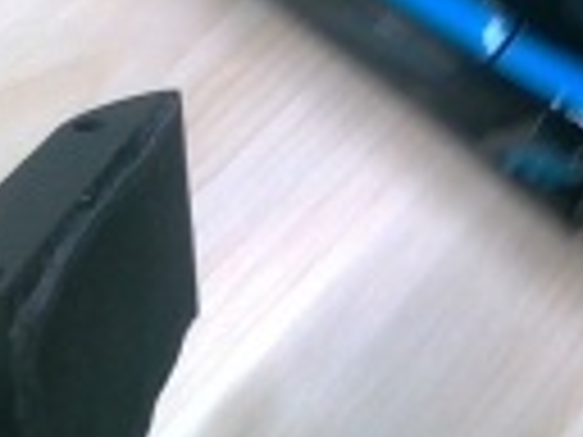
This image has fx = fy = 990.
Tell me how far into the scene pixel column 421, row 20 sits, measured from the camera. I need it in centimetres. Pixel column 421, row 20 sits about 14 centimetres away.
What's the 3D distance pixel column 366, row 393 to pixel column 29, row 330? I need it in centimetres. approx 7 centimetres
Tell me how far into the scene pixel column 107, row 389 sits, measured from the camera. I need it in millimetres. It's 80 millimetres away.
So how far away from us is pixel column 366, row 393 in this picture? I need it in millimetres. It's 136 millimetres away.
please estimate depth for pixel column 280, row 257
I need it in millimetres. Looks like 145 millimetres.
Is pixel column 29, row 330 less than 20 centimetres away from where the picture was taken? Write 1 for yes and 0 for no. 1
